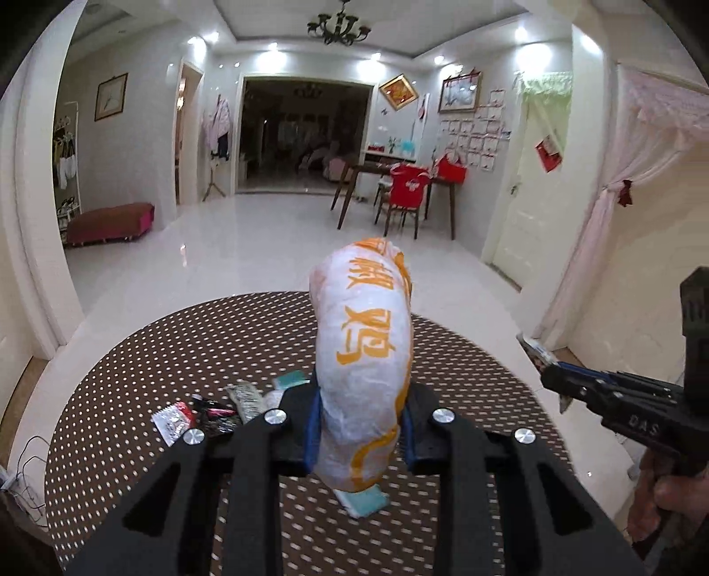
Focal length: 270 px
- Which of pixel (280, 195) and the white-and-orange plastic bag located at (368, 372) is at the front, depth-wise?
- Pretty sure it's the white-and-orange plastic bag located at (368, 372).
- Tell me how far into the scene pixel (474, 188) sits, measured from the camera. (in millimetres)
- It's 2774 millimetres away.
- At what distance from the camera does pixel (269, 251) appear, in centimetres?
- The camera is 226 centimetres from pixel (269, 251).
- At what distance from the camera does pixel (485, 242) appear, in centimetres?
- Estimated at 269 centimetres.
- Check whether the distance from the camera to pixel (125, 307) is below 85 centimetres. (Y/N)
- N.
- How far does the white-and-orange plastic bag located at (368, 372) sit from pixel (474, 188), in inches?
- Straight line: 129 inches.
